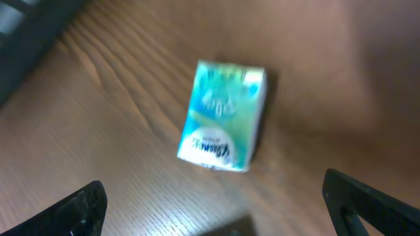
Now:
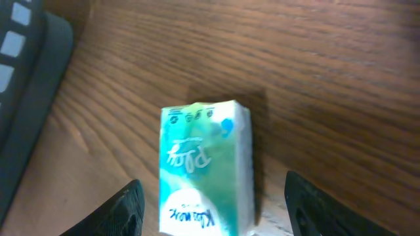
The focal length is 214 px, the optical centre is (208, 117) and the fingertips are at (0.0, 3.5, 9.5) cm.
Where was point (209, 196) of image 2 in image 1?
[230, 134]
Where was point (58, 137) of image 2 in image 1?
[66, 64]
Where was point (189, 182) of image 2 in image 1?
[215, 122]
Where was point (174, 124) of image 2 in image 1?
[210, 79]
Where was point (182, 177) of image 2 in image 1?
[210, 118]
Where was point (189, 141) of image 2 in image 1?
[221, 93]
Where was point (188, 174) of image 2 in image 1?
[215, 116]
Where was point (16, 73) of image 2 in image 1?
out of view
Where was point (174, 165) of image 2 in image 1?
[205, 108]
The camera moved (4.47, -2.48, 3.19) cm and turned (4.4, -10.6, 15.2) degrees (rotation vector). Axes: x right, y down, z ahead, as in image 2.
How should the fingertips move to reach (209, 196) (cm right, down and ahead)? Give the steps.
Match in image 1: (230, 134)
Lens distortion: small
With the camera's turn undone = (230, 134) rotated by (-4.4, 10.6, -15.2) degrees = (277, 139)
Disparity in x = 277 - 209 = 68 px
Pixels from centre = 277 - 208 = 69 px
Depth = (focal length × move right - pixels from centre × move ahead) / disparity = (214 × 4.47 - 69 × 3.19) / 68 = (956.58 - 220.11) / 68 = 736.47 / 68 = 10.8 cm
Right of the camera = (x - centre x) × depth / focal length = (209 - 208) × 10.8 / 214 = 0.1 cm
Down from the camera = (y - centre y) × depth / focal length = (196 - 117) × 10.8 / 214 = 4.0 cm
Offset = (right, down, depth) - fingertips = (0.1, 4.0, 10.8) - (0.0, 3.5, 9.5) = (0.1, 0.5, 1.3) cm
Would closing now pinch that exact spot? maybe
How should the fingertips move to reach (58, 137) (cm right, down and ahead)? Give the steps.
Match in image 1: (66, 64)
Lens distortion: small
With the camera's turn undone = (66, 64) rotated by (-4.4, 10.6, -15.2) degrees = (112, 115)
Disparity in x = 112 - 58 = 54 px
Pixels from centre = 112 - 208 = -96 px
Depth = (focal length × move right - pixels from centre × move ahead) / disparity = (214 × 4.47 - (-96) × 3.19) / 54 = (956.58 - (-306.24)) / 54 = 1262.82 / 54 = 23.4 cm
Right of the camera ≈ -16.7 cm
Down from the camera ≈ 2.2 cm
Offset = (right, down, depth) - fingertips = (-16.7, 2.2, 23.4) - (0.0, 3.5, 9.5) = (-16.7, -1.3, 13.9) cm
Would closing now pinch that exact spot? no
